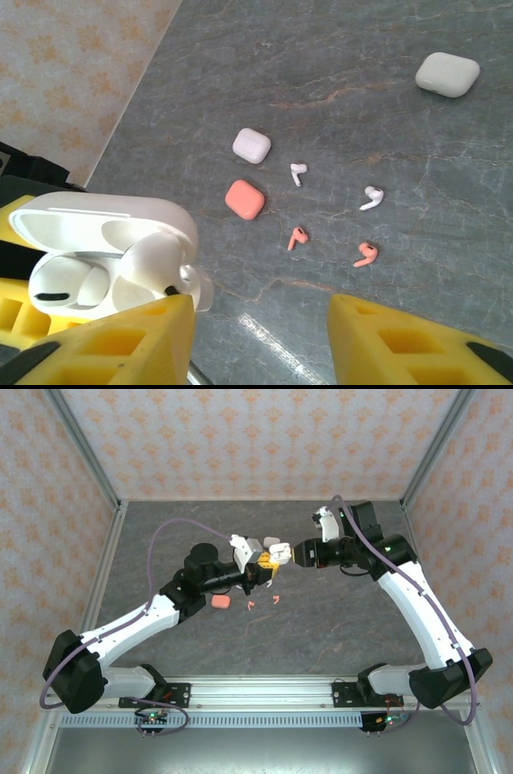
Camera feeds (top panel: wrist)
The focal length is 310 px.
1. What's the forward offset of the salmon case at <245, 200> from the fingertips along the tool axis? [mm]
326 mm
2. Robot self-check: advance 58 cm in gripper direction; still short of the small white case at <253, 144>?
nope
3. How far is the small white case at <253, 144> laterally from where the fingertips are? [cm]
left: 1.1 cm
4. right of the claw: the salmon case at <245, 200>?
nope
